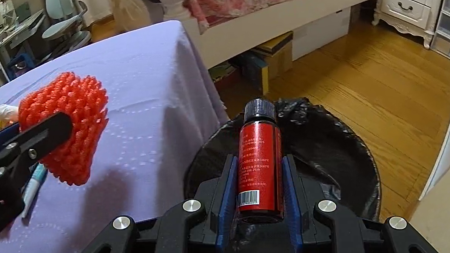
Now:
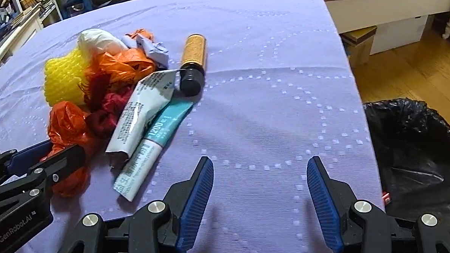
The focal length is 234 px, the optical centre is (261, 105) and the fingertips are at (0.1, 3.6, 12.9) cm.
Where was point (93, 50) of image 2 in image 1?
[3, 120]
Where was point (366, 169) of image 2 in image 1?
[144, 185]
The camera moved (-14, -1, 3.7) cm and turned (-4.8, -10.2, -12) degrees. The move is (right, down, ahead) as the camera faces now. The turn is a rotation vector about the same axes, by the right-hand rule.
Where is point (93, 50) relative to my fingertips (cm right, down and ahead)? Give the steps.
In image 1: (3, 120)
Lens distortion: too large to triangulate
Estimated depth: about 17.3 cm
Right of the camera: about -15.7 cm
Down from the camera: about -5.2 cm
Offset = (right, down, depth) - fingertips = (-15.7, -5.2, 17.3) - (0.1, 3.6, 12.9) = (-15.8, -8.8, 4.4) cm
Would closing now pinch that exact spot? no
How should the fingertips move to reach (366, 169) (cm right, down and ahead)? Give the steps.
In image 1: (144, 185)
Lens distortion: too large to triangulate
Estimated depth: about 13.8 cm
Right of the camera: about 6.9 cm
Down from the camera: about 4.2 cm
Offset = (right, down, depth) - fingertips = (6.9, 4.2, 13.8) - (0.1, 3.6, 12.9) = (6.8, 0.6, 0.9) cm
Would closing now pinch that exact spot? no
